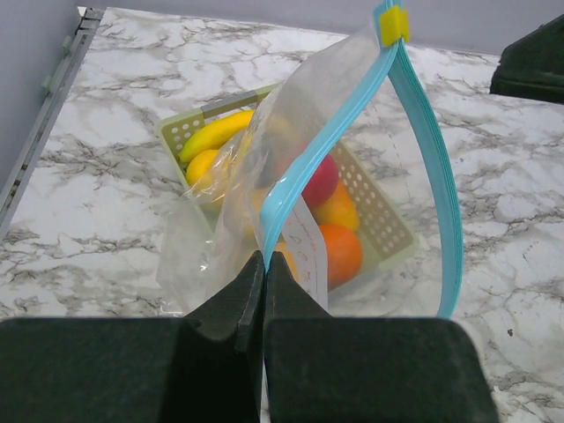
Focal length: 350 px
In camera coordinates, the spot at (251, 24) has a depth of 673 millimeters.
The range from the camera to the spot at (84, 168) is 481 millimeters.
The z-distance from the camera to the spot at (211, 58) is 614 millimeters.
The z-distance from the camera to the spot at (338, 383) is 29 millimeters.
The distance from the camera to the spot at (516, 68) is 127 millimeters.
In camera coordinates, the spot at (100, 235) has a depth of 439 millimeters.
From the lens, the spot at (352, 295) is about 443 millimeters away.
